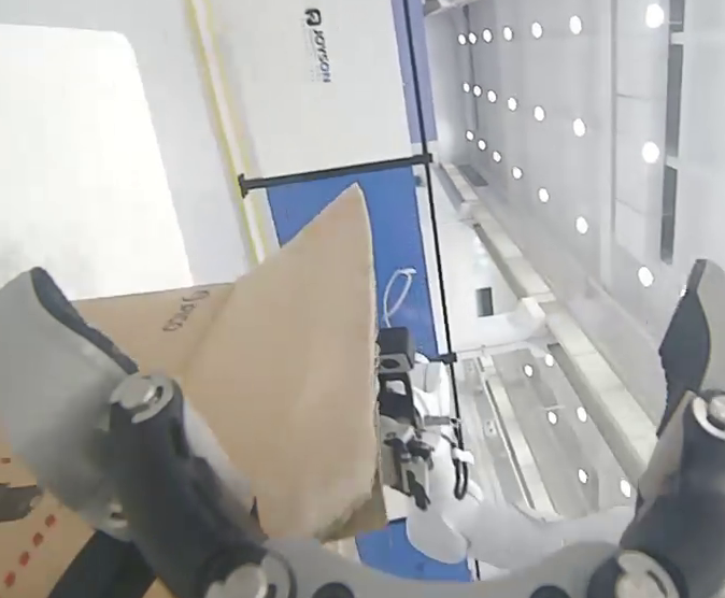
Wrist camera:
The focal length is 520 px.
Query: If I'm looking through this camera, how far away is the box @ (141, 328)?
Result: 1 foot
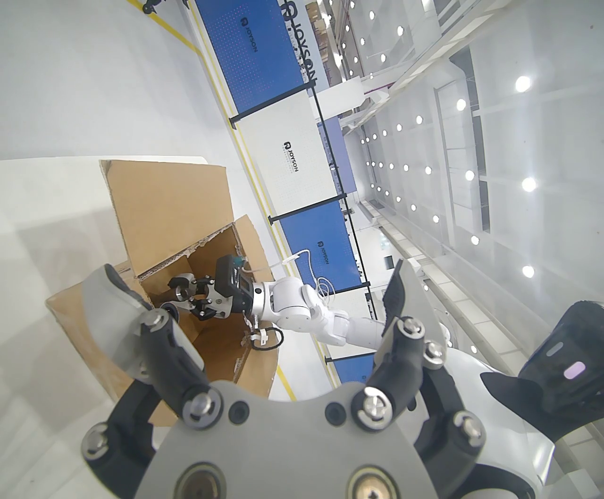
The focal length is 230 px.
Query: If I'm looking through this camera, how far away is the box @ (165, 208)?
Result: 1 foot
